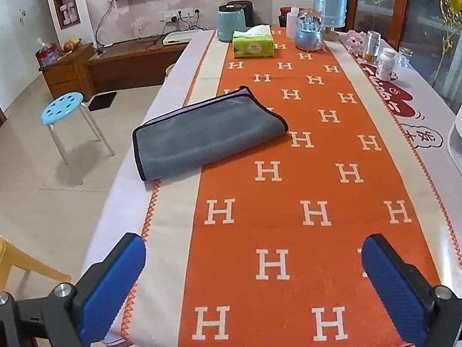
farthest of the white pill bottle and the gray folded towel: white pill bottle
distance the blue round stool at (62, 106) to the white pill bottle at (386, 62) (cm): 165
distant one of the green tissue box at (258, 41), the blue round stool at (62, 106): blue round stool
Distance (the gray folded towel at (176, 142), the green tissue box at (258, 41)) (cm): 48
